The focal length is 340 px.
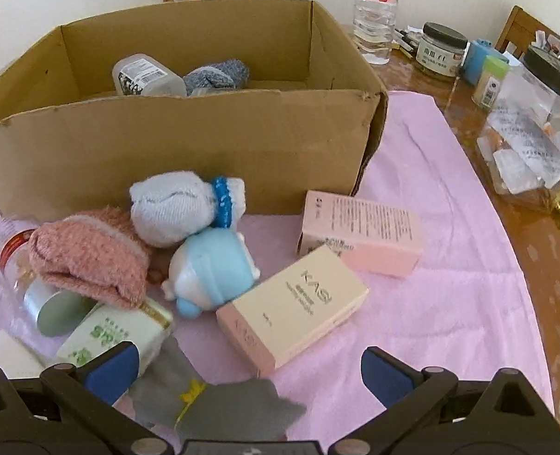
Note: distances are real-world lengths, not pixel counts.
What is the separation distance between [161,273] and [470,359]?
0.208 metres

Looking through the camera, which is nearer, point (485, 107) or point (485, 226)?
point (485, 226)

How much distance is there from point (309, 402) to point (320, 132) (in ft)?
0.489

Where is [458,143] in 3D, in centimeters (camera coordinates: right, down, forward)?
(19.9, -9.8, 34.2)

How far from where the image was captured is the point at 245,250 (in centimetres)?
18.6

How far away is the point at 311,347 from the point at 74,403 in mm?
147

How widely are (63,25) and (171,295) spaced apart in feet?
1.111

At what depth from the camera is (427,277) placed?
224 mm

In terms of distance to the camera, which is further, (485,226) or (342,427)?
(485,226)

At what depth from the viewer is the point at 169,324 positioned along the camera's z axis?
179mm

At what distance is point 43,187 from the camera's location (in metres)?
0.200

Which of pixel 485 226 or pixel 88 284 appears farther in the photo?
pixel 485 226

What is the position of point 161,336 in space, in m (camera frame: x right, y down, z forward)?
(-0.065, 0.059, 0.174)

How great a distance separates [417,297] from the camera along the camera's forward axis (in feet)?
0.700

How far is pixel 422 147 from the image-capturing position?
1.060 feet

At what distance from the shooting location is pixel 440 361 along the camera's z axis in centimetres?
18.5

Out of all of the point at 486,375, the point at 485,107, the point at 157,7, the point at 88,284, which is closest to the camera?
the point at 88,284

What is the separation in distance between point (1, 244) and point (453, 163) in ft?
1.284

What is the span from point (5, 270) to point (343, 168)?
22.6 cm

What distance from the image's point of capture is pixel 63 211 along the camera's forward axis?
224 mm

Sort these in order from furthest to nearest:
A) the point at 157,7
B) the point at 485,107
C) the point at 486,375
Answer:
the point at 485,107
the point at 157,7
the point at 486,375

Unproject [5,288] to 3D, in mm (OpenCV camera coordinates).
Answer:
(-204, 39, 194)

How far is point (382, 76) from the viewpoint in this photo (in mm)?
435
